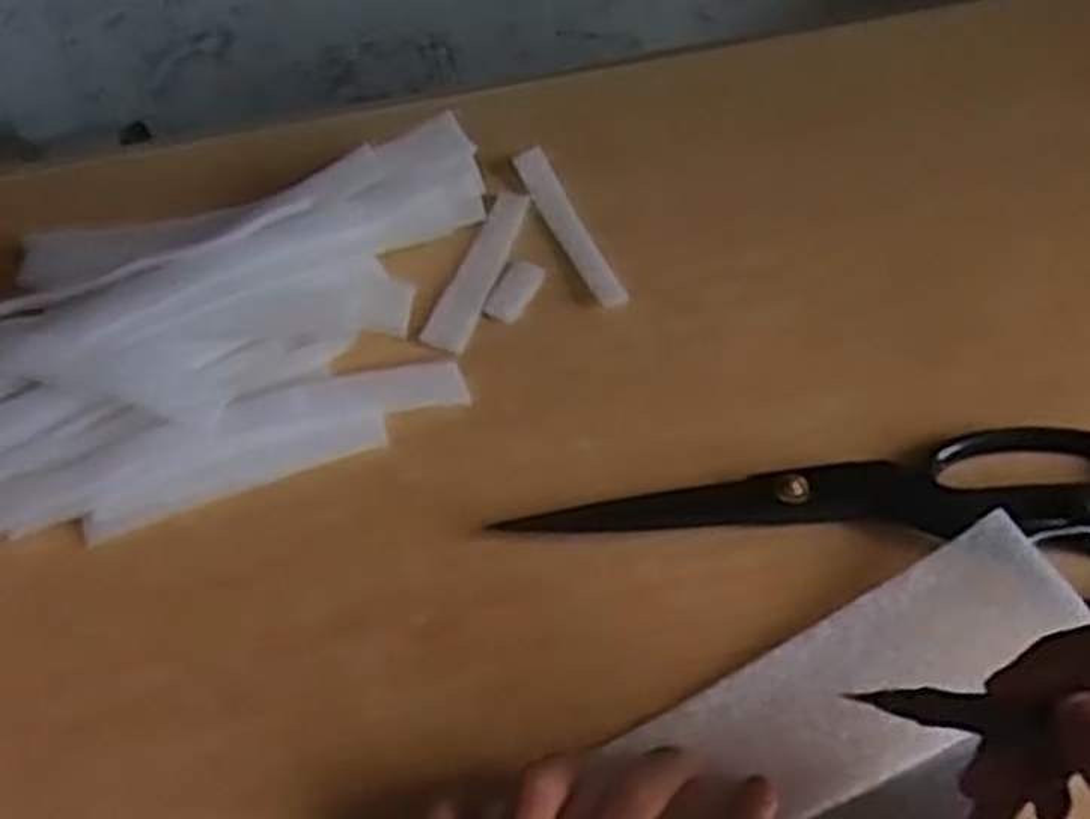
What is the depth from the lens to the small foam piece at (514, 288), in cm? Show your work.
Opposite edges: (532, 263), (496, 320)
True size across the line of sight ~ 3.1 cm
Size in pixels = sqrt((532 - 496)**2 + (320 - 263)**2) = 67 px
Focal length ~ 1160 px
Distance from the camera = focal length * true size / size in pixels = 1160 * 3.1 / 67 = 53.7 cm
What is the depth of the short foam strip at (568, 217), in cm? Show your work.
Opposite edges: (523, 151), (615, 307)
True size across the line of sight ~ 8.7 cm
Size in pixels = sqrt((615 - 523)**2 + (307 - 151)**2) = 181 px
Distance from the camera = focal length * true size / size in pixels = 1160 * 8.7 / 181 = 55.8 cm
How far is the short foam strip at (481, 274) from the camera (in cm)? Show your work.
Opposite edges: (516, 193), (438, 349)
True size across the line of sight ~ 8.3 cm
Size in pixels = sqrt((516 - 438)**2 + (349 - 193)**2) = 174 px
Distance from the camera = focal length * true size / size in pixels = 1160 * 8.3 / 174 = 55.3 cm
